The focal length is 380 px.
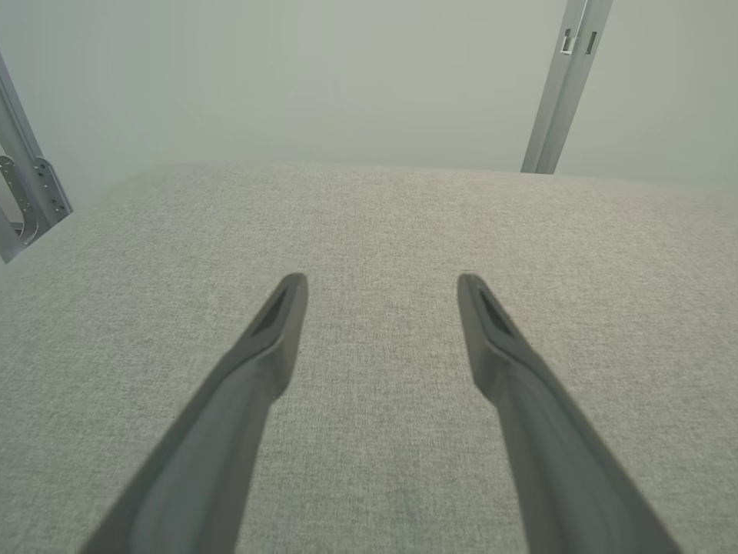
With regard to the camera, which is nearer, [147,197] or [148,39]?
[147,197]

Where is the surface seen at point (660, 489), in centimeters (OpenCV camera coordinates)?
(13.4, 9.8, 16.7)

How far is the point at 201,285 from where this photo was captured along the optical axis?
25.7cm

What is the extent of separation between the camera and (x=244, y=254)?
284 millimetres

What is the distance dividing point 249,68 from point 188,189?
1.239 feet

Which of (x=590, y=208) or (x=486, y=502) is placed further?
(x=590, y=208)

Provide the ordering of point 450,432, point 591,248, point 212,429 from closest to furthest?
point 212,429 → point 450,432 → point 591,248

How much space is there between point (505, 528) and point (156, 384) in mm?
181

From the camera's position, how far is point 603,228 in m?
0.325

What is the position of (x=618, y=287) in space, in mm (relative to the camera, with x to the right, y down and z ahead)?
(179, 7, 263)

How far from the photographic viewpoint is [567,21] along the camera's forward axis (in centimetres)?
58.3

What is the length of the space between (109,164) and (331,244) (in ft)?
2.322

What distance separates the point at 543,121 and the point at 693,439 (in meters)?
0.651

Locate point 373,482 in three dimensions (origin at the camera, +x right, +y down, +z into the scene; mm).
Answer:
(3, 90, 168)

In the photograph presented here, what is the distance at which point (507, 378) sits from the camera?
0.252ft

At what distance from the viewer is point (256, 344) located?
0.079 meters

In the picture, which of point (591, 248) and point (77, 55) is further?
point (77, 55)

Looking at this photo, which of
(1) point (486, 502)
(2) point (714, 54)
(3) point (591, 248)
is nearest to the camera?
(1) point (486, 502)

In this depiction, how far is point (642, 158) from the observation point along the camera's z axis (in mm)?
723

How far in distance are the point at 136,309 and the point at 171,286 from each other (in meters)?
0.026

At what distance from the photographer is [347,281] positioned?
263 millimetres

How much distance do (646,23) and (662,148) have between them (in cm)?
24.2

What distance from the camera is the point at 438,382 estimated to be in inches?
8.00
